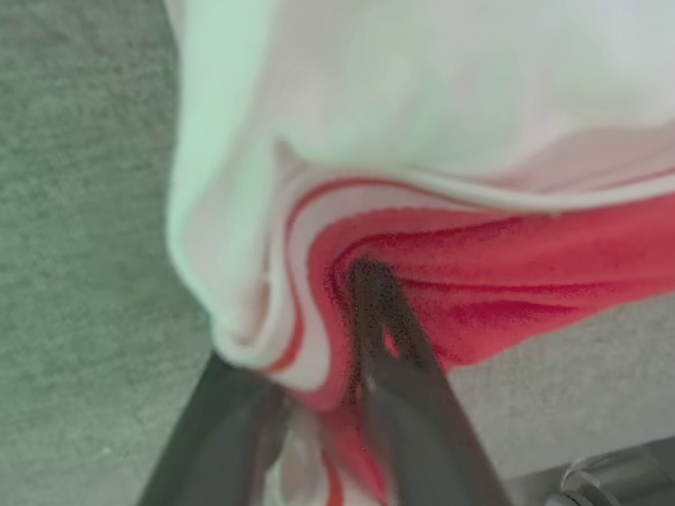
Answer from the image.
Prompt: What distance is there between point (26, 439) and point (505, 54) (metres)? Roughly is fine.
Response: 0.09 metres

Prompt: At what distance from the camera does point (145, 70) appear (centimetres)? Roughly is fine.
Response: 7 centimetres

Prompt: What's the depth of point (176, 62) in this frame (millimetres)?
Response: 68 millimetres

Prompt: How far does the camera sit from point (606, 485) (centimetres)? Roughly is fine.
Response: 36 centimetres

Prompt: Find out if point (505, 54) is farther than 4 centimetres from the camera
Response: yes

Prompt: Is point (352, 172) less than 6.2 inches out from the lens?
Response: yes

